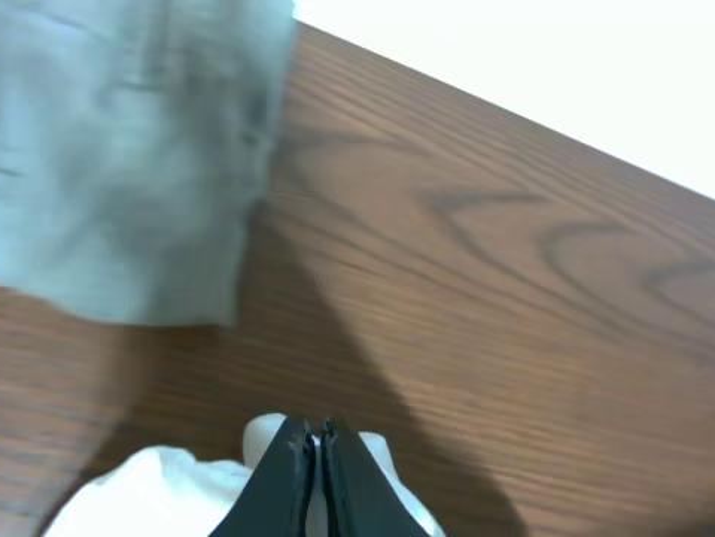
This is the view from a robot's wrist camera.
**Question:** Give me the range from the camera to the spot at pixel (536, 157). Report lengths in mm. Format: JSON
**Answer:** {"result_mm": 387}

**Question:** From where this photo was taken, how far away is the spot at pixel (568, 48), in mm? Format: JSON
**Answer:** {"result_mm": 325}

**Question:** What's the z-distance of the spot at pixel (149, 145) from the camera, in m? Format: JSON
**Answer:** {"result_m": 0.200}

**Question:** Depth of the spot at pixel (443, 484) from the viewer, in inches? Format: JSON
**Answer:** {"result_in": 11.1}

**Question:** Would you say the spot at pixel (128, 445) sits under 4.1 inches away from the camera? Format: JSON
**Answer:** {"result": false}

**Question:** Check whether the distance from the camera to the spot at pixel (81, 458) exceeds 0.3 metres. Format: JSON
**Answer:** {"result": false}

